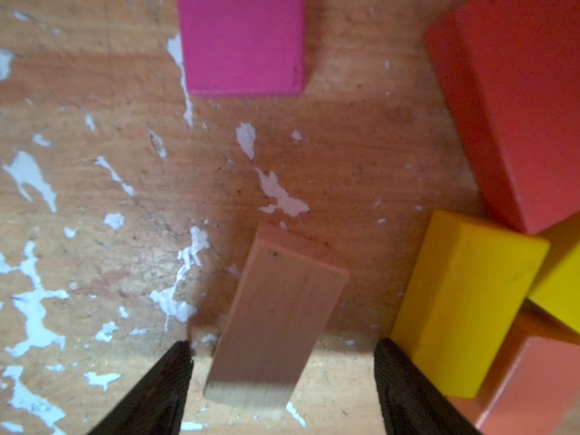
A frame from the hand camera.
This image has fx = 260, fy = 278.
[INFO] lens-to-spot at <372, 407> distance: 11.4cm
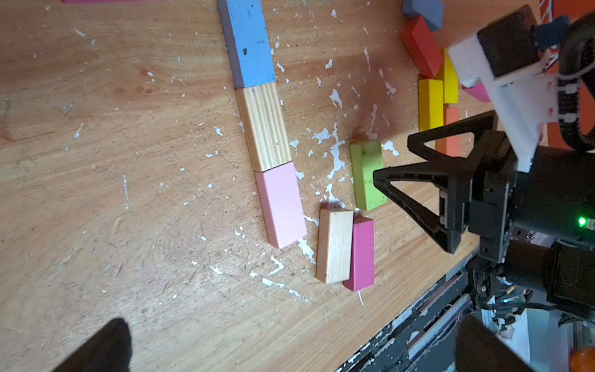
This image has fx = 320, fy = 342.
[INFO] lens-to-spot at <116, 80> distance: 19.2cm
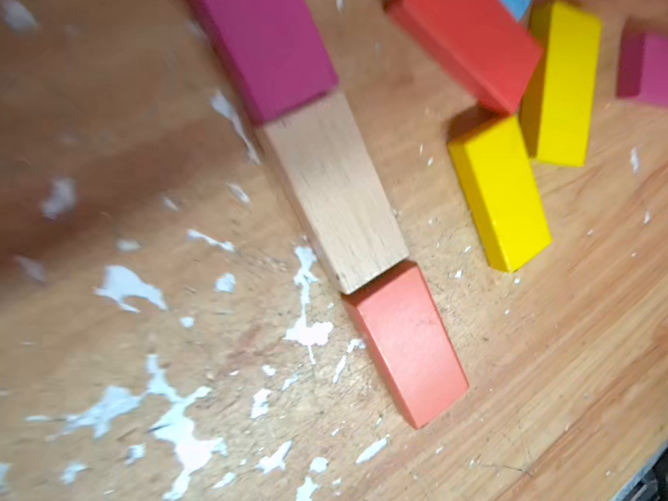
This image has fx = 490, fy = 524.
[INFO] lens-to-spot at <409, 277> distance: 18.9cm
